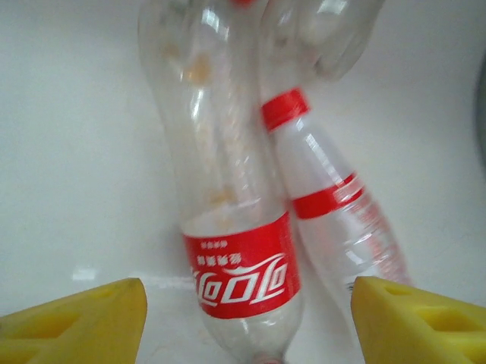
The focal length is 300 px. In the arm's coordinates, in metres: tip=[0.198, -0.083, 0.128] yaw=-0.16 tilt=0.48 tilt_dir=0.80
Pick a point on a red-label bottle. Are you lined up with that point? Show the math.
Red-label bottle: at (227, 227)
Spot straight below the gripper: (215, 246)
Offset right in the image ≈ 0.006 m
Offset up in the image ≈ 0.009 m
Image right, in the arm's axes = (cos(yaw), sin(yaw)) = (cos(-0.16), sin(-0.16)) = (0.987, -0.159)
Image up, in the arm's axes = (-sin(yaw), cos(yaw)) = (0.159, 0.987)
Move = offset right · image right + offset up · image up = 0.006 · (0.987, -0.159) + 0.009 · (0.159, 0.987) = (0.007, 0.008) m
Goal = tip + move = (0.198, -0.083) + (0.007, 0.008) = (0.205, -0.075) m
Distance to move = √(0.007² + 0.008²) = 0.011 m
Lined up (within 0.02 m)? 0.011 < 0.02, so yes
